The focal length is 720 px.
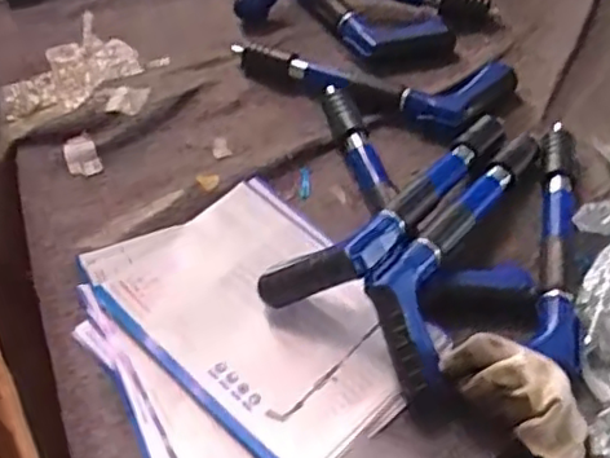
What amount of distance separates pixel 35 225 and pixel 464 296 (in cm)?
44.2

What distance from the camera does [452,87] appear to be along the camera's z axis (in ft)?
2.73

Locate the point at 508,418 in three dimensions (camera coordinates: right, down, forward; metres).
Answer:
(0.163, 0.152, 0.574)

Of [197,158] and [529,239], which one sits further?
[197,158]

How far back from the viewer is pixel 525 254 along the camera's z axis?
27.35 inches

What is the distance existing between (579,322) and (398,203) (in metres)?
0.19

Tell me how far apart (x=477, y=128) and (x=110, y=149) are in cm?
40.1

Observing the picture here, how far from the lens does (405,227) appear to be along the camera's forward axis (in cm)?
65.1

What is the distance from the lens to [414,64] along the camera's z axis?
861 mm

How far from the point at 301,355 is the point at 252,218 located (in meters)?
0.16

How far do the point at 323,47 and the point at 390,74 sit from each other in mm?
113

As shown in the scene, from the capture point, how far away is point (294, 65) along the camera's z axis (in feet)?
2.73

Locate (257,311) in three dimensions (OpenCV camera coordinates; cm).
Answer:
(-4.3, 7.5, 66.3)

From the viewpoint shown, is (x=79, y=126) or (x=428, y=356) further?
(x=79, y=126)

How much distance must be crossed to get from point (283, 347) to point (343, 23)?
1.406 ft

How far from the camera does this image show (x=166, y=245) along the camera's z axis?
2.368ft

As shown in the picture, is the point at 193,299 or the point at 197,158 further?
the point at 197,158

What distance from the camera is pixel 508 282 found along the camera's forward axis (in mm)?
647

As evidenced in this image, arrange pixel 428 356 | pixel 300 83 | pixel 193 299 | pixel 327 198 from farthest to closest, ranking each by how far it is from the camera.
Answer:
pixel 300 83 > pixel 327 198 > pixel 193 299 > pixel 428 356

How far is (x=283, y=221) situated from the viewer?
0.73m

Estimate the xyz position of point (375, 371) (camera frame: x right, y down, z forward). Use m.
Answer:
(0.061, 0.123, 0.621)

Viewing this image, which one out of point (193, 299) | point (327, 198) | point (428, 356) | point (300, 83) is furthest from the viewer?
point (300, 83)

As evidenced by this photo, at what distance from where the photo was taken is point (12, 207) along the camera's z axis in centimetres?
106.6
